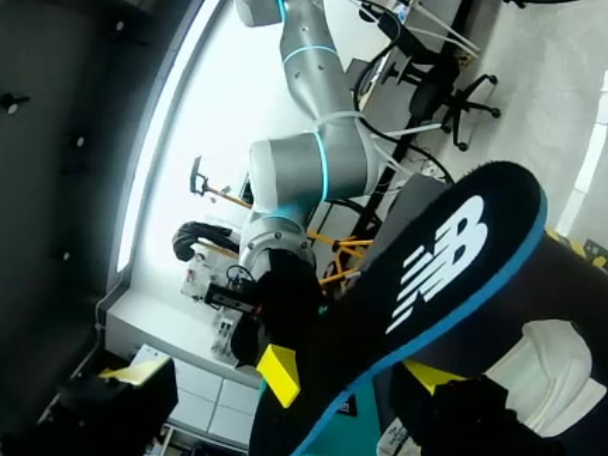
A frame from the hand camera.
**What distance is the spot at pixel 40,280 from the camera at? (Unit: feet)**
8.2 ft

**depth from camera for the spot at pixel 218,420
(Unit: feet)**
8.9 ft

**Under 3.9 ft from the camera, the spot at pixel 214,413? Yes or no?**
no

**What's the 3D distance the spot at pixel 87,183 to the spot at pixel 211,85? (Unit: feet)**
6.2 ft

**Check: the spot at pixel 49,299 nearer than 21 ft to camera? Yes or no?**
yes

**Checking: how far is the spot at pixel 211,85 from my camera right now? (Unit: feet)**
9.8 ft

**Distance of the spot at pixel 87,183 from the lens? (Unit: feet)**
9.5 ft

